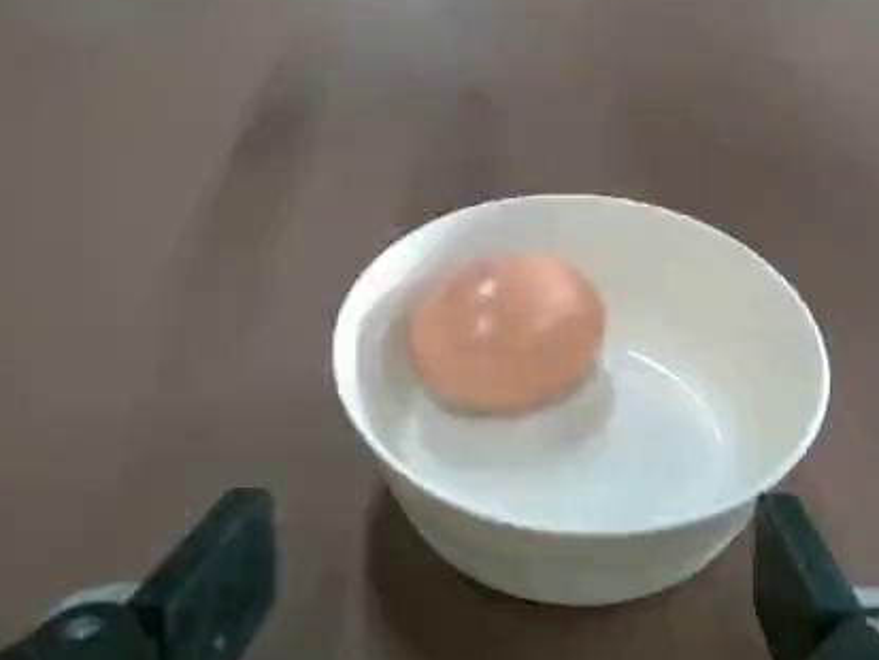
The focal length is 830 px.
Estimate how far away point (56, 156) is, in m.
0.34
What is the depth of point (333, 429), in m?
0.23
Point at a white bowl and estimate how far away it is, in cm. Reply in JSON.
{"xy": [599, 499], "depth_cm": 21.2}
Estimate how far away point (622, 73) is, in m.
0.44
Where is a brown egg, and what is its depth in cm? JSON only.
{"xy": [505, 331], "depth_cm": 21.9}
